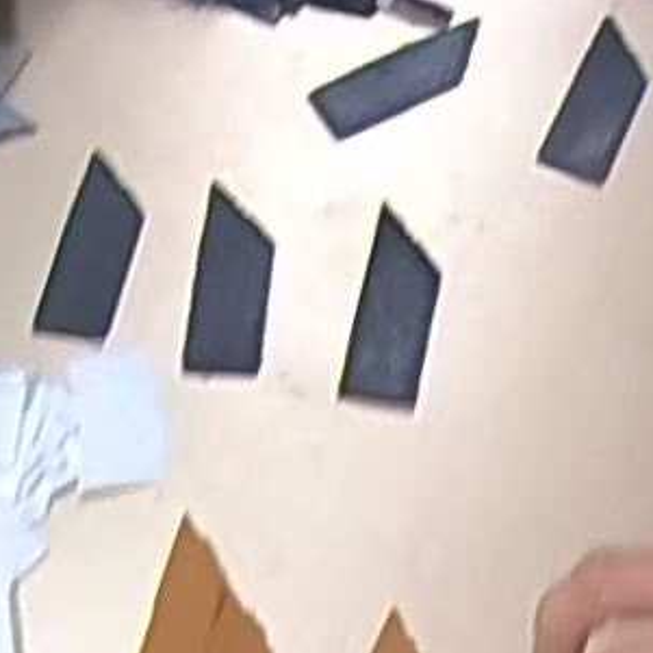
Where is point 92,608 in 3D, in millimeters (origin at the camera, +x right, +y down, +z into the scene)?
(-59, 71, 405)

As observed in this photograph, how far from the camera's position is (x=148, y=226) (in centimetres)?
46.8

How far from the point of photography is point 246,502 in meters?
0.42

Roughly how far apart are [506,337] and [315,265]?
62 millimetres

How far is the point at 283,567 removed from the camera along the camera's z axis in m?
0.41

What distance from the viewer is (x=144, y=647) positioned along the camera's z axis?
40.0 centimetres

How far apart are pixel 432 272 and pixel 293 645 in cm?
11.7

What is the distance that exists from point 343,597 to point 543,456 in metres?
0.07

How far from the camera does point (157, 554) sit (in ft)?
1.35

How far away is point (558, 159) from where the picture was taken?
47.1 centimetres

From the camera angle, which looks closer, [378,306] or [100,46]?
[378,306]

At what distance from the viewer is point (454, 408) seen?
0.42 meters

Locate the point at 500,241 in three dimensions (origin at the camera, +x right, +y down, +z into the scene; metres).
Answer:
(0.052, -0.025, 0.454)

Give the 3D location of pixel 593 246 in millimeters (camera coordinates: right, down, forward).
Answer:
(80, -24, 450)

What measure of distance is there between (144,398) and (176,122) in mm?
99

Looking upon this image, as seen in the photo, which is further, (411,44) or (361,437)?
(411,44)

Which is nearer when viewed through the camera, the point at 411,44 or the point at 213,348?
the point at 213,348

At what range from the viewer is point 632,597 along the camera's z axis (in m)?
0.33

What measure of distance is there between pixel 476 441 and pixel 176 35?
182mm

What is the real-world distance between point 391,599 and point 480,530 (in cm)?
2.9

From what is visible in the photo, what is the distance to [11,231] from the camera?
0.47m
